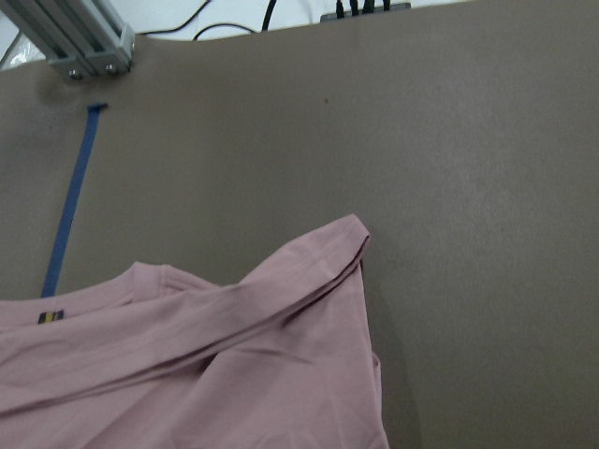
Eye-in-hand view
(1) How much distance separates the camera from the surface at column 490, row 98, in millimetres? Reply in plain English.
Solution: The distance from the camera to the surface at column 490, row 98 is 281 millimetres.
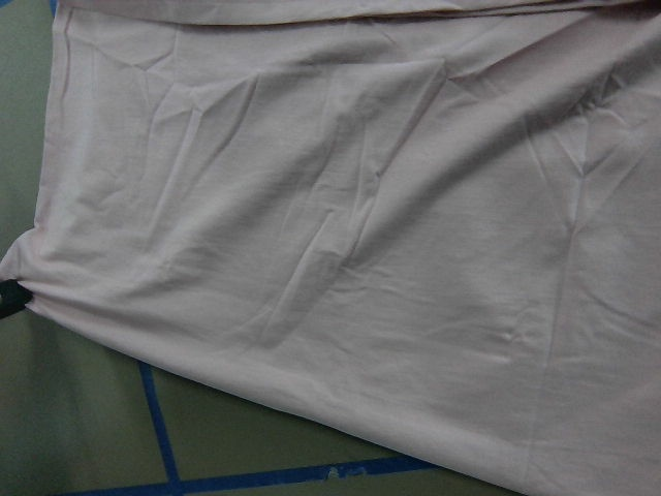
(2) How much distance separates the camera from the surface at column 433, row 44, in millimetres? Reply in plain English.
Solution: The distance from the camera to the surface at column 433, row 44 is 277 millimetres.
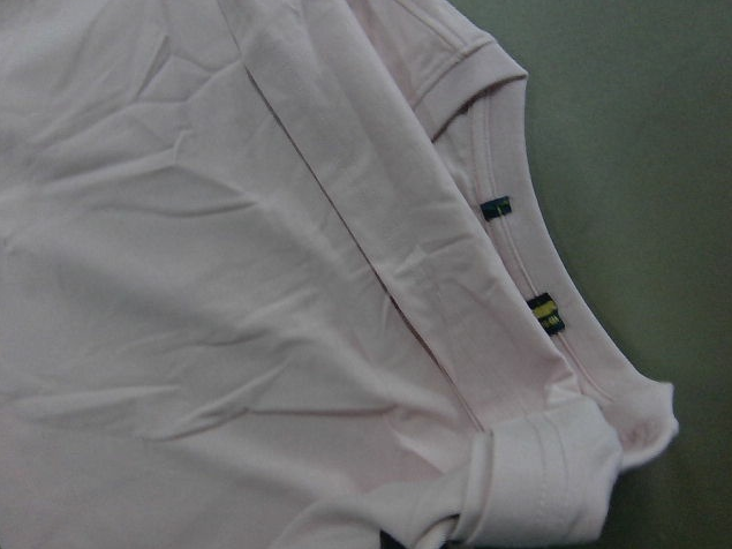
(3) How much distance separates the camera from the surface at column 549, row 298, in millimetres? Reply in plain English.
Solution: The distance from the camera to the surface at column 549, row 298 is 225 millimetres.
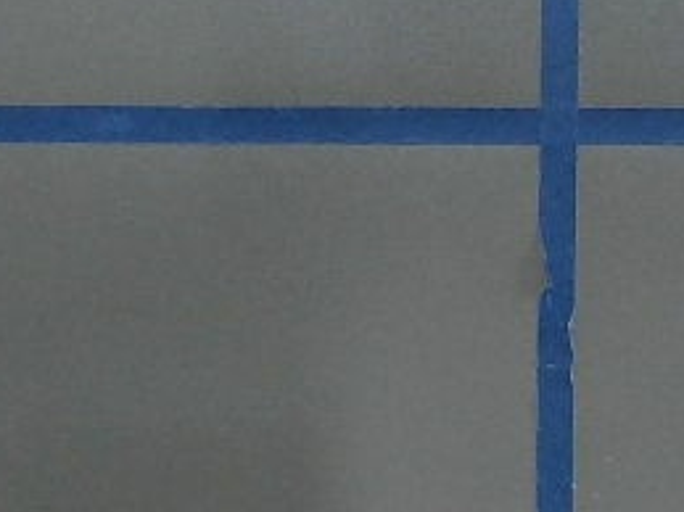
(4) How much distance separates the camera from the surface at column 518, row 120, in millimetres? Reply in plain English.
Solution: The distance from the camera to the surface at column 518, row 120 is 328 millimetres.
